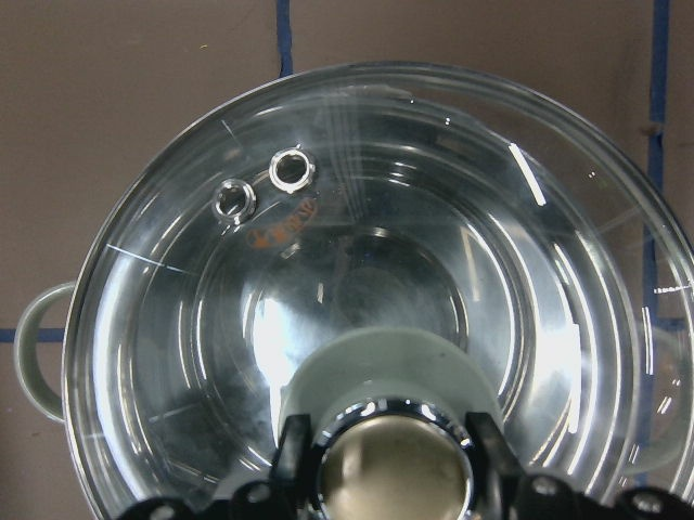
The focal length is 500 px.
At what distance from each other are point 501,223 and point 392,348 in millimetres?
120

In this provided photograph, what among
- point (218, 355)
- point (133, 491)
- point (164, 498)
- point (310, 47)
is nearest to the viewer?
point (164, 498)

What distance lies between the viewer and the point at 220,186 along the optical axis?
222 mm

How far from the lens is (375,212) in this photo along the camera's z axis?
0.27 m

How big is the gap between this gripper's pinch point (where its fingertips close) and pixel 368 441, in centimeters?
3.3

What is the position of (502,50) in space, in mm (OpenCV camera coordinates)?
(100, -136, 327)

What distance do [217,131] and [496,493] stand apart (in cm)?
16.5

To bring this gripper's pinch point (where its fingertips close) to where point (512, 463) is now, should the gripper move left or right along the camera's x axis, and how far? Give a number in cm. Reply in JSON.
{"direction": "right", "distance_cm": 2.8}

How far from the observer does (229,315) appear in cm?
27.2

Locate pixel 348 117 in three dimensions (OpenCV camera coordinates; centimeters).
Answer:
(0.0, -6.1, 21.7)

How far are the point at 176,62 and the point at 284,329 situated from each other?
0.642 ft

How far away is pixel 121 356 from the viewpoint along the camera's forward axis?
0.21 m

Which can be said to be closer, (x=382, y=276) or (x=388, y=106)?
(x=388, y=106)

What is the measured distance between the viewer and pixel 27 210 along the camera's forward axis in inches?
13.81

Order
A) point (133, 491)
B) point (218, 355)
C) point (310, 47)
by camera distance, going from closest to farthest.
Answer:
1. point (133, 491)
2. point (218, 355)
3. point (310, 47)

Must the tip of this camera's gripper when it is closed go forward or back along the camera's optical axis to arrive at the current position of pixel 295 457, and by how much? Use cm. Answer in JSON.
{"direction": "back", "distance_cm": 3.3}

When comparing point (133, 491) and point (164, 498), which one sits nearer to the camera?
point (164, 498)

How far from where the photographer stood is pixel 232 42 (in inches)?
13.15

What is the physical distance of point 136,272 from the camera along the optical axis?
0.696ft

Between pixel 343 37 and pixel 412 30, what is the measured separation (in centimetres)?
4.5

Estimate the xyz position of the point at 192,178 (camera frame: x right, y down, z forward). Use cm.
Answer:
(-6.6, -3.5, 21.3)

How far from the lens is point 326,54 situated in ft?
1.09

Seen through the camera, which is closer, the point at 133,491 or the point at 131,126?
the point at 133,491

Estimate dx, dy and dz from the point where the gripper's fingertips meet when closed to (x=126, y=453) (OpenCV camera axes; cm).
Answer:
(-10.4, 2.3, 4.9)

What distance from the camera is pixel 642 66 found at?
0.32 meters

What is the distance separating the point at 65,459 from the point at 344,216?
28.2 cm

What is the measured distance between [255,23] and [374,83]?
16.6 centimetres
